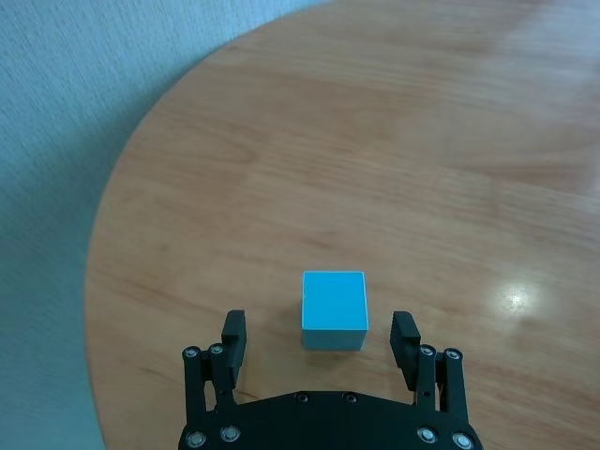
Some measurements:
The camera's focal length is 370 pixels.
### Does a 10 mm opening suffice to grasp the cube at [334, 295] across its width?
nope

